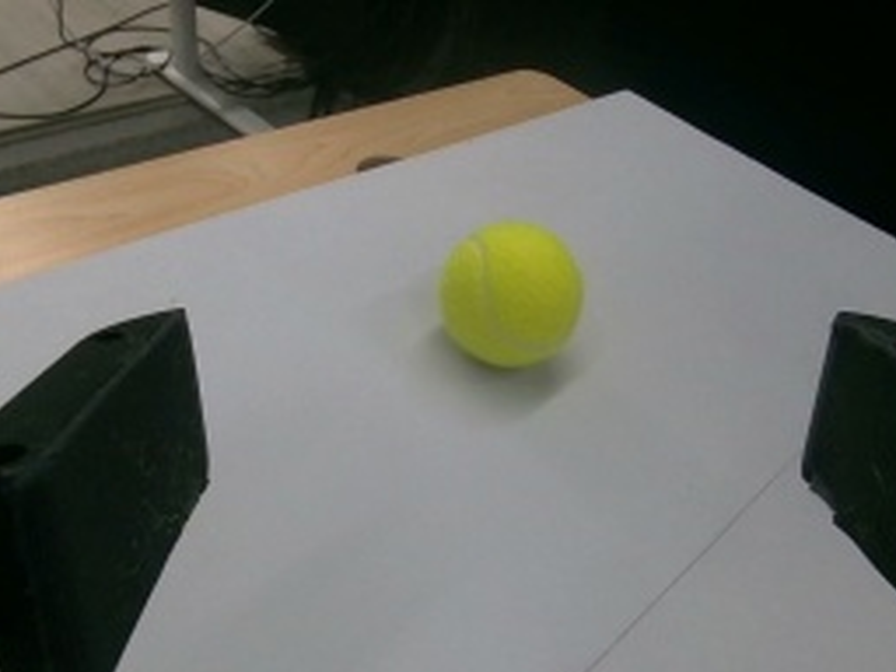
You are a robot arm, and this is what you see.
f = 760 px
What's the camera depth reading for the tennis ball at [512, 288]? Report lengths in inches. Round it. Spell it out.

Thirteen inches.

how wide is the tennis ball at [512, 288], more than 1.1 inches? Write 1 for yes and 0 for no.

1

